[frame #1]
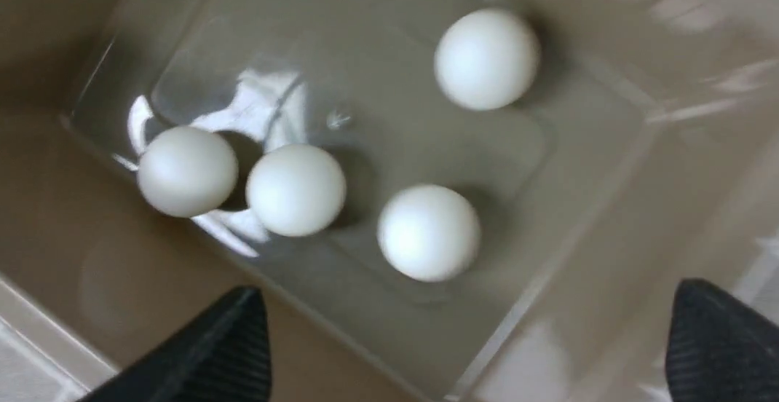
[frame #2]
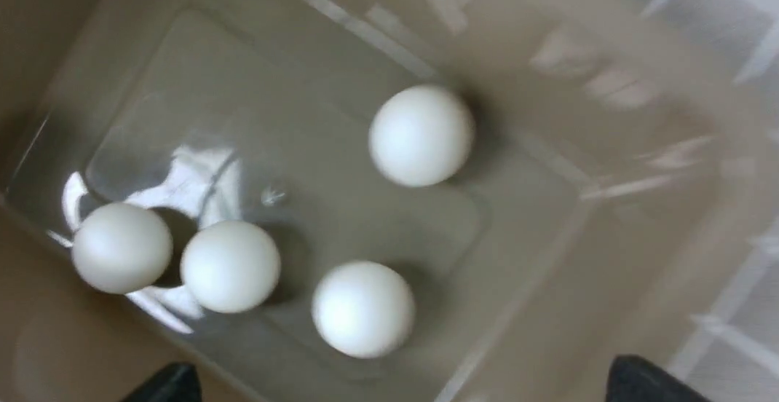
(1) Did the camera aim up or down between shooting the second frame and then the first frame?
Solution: down
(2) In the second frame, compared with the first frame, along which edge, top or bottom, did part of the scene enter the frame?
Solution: top
